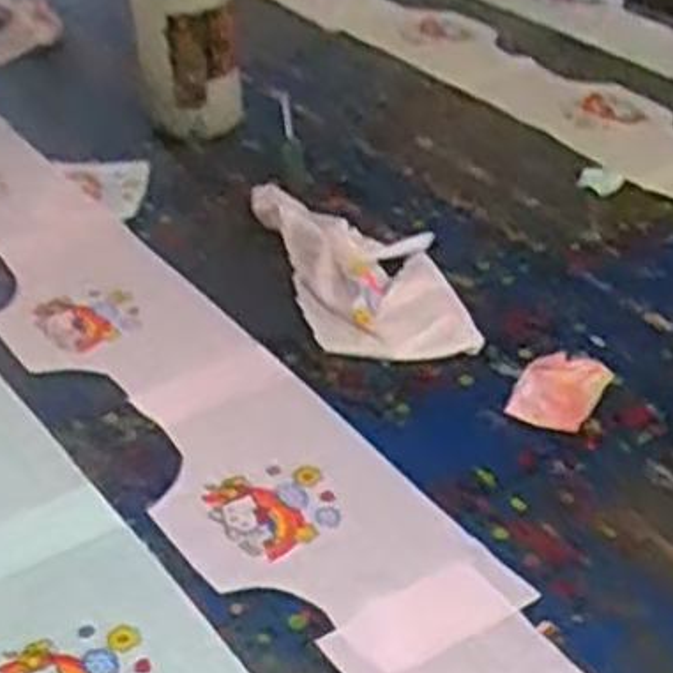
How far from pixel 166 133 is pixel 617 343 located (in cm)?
46.2

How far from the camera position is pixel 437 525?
2.427 feet

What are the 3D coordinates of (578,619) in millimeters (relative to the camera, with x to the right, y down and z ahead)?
(137, 160, 690)

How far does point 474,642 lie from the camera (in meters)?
0.671

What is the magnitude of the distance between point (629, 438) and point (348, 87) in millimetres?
580

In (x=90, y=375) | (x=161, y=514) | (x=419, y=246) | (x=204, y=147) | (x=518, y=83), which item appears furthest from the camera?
(x=518, y=83)

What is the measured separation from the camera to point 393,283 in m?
0.945

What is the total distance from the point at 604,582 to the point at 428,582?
10.3cm

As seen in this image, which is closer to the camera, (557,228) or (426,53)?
(557,228)

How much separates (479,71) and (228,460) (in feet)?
2.058

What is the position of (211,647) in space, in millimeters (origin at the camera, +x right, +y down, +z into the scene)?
(-70, 172, 674)

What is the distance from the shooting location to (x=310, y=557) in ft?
2.397

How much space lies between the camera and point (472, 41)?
1.333 metres

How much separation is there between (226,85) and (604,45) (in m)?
0.448

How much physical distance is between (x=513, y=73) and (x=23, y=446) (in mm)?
690

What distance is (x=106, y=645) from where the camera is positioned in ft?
2.231

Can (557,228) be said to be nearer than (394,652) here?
No

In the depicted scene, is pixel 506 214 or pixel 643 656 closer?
pixel 643 656

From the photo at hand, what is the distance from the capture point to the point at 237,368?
2.885ft

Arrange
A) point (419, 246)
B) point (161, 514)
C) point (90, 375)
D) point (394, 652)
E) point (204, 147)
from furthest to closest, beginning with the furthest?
point (204, 147)
point (419, 246)
point (90, 375)
point (161, 514)
point (394, 652)

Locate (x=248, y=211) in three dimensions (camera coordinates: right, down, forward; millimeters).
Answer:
(-72, -102, 1020)

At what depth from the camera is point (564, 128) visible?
1188mm

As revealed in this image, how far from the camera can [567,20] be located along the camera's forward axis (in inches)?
55.27
